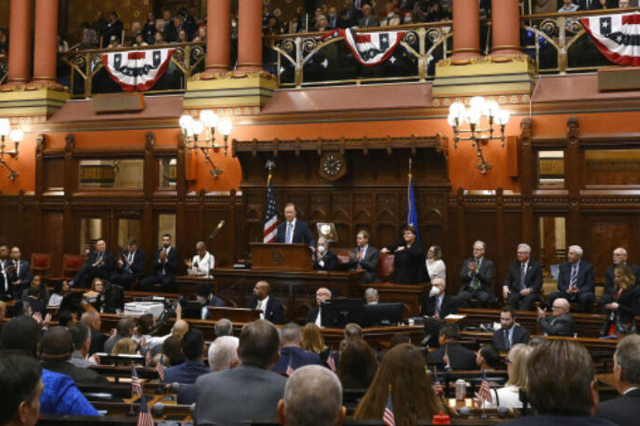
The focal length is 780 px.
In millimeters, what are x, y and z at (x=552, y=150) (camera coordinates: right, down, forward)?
(3889, -1039, 12855)

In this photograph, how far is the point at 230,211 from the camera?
14569mm

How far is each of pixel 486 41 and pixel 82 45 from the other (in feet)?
33.6

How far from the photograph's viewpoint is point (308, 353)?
6.13 metres

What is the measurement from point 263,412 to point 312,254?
789 cm

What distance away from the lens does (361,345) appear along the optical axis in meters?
5.46

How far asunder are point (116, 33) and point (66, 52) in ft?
5.02

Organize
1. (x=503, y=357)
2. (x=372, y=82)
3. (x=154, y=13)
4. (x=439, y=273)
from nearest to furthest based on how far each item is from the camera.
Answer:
(x=503, y=357) < (x=439, y=273) < (x=372, y=82) < (x=154, y=13)

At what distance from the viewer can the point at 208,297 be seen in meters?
11.5

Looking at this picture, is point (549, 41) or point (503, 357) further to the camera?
point (549, 41)

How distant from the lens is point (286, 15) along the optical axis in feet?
67.3

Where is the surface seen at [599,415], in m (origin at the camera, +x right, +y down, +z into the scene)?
(1.41, 1.02, 3.96)

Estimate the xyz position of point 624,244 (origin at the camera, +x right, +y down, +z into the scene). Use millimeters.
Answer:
(4853, 505, 12303)

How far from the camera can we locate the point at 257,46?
15114mm

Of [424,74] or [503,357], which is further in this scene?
[424,74]

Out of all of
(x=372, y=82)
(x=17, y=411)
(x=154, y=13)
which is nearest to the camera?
(x=17, y=411)

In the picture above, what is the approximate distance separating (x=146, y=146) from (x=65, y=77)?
12.0 ft

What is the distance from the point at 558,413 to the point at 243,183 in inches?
463

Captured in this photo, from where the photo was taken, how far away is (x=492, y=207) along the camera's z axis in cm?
1283

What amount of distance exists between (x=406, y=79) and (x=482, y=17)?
190 cm

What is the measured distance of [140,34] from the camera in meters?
17.5

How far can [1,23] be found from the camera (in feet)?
75.0

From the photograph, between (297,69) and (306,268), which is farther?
(297,69)
